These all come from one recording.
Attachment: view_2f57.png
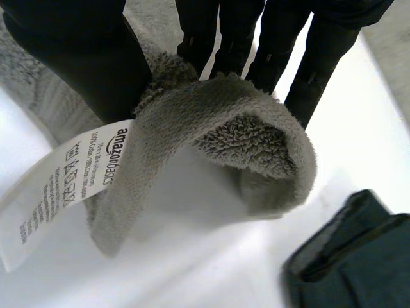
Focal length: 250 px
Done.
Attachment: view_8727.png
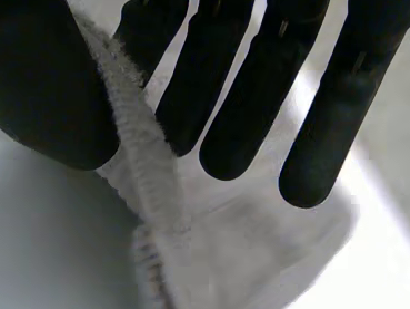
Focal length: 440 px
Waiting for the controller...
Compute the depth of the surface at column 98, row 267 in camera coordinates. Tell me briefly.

I'd say 17.4 centimetres.

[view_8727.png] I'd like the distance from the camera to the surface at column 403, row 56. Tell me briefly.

Roughly 52.5 centimetres.

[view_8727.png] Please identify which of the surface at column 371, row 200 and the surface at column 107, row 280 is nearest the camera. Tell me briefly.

It's the surface at column 107, row 280.

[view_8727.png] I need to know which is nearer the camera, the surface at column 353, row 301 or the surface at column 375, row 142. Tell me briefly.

The surface at column 353, row 301.

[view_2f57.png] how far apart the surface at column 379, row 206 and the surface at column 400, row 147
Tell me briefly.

It comes to 26.2 centimetres.

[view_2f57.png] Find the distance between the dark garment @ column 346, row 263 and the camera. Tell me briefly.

Roughly 25.2 centimetres from the viewpoint.

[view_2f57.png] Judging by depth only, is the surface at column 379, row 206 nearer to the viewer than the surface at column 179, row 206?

No.

